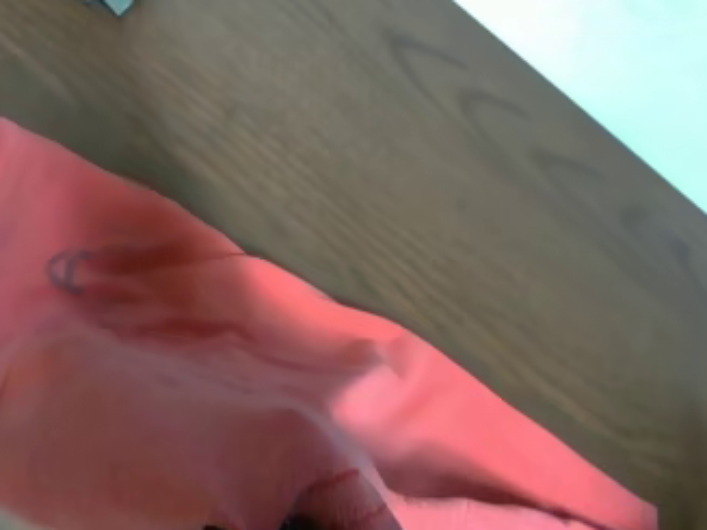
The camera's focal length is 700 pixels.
**depth from camera for point (27, 48)**
About 47.1 centimetres

**Give me the depth of point (347, 83).**
About 63.1 centimetres

**Does point (556, 102) or point (578, 392) sit farther from the camera?**
Point (556, 102)

**What's the z-distance of point (208, 197) from the camera?**
About 51.9 centimetres

**Depth-wise, which is further back, point (411, 31) or point (331, 165)?**
Point (411, 31)

**How much is the distance from point (411, 31) to point (27, 48)?**
About 36.7 centimetres

